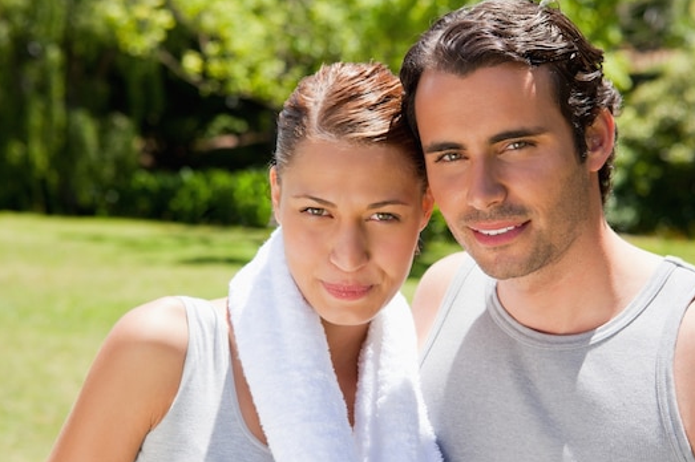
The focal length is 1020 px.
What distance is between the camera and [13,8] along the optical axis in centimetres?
2020

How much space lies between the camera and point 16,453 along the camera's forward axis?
6516mm

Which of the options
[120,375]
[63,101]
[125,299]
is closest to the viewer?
[120,375]

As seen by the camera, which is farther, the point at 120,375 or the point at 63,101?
the point at 63,101

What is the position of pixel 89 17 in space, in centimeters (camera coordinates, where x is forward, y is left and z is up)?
(2050, 515, 426)

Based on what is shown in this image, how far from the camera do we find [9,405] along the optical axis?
24.9 ft

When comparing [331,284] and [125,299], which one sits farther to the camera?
[125,299]

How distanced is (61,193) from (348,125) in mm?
20561

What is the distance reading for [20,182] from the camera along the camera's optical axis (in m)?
21.6

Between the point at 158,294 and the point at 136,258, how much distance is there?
3654mm

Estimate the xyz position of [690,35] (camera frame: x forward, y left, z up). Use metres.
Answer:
(23.01, -7.74, 4.43)

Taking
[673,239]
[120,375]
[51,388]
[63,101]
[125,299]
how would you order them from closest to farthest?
[120,375] → [51,388] → [125,299] → [673,239] → [63,101]

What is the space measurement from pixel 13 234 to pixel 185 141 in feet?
25.1

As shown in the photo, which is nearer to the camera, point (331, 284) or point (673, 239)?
point (331, 284)

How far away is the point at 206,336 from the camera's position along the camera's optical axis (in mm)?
2140

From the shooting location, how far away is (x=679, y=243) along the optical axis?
1717cm

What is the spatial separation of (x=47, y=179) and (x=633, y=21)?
1342 cm

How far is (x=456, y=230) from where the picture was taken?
2.24 meters

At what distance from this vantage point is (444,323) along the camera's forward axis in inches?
97.0

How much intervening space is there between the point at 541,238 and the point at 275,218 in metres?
0.63

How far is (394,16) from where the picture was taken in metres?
12.6

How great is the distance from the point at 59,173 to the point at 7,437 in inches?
589

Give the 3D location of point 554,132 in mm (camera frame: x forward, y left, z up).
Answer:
(2177, -442, 211)
